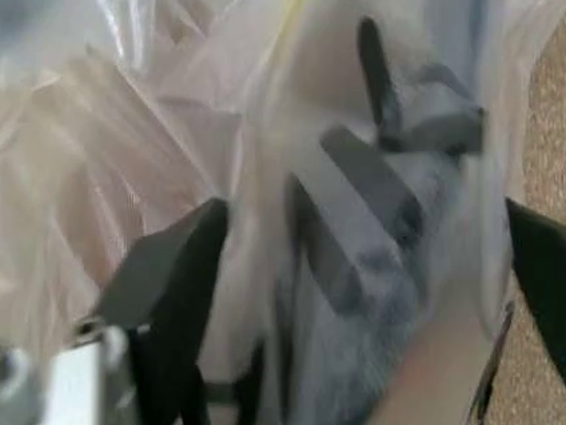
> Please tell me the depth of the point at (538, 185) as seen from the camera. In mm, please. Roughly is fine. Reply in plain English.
That's 292 millimeters.
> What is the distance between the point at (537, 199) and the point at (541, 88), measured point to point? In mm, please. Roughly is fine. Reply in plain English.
They're about 62 millimeters apart.
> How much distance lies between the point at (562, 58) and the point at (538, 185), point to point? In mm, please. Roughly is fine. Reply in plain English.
About 74 millimeters, straight-line.
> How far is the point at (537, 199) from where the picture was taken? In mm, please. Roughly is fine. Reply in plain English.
291 millimeters.
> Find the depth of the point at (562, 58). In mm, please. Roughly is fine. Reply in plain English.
300 millimeters, roughly.
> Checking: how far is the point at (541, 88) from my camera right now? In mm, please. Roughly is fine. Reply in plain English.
Its depth is about 301 millimeters.
